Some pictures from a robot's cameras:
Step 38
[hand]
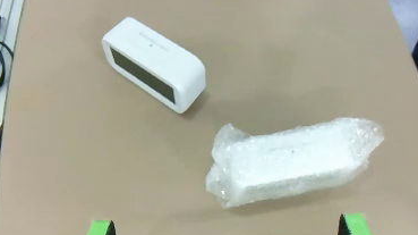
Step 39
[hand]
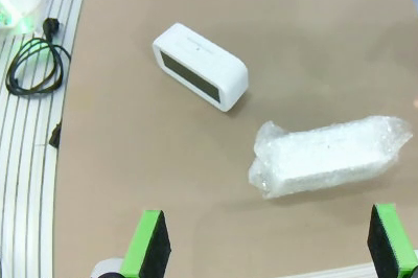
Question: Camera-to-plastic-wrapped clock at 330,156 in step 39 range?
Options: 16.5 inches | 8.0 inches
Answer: 16.5 inches

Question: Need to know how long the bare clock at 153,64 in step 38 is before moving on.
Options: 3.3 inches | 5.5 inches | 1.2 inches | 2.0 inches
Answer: 5.5 inches

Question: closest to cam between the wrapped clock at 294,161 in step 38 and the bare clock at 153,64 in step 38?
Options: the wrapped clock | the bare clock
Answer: the wrapped clock

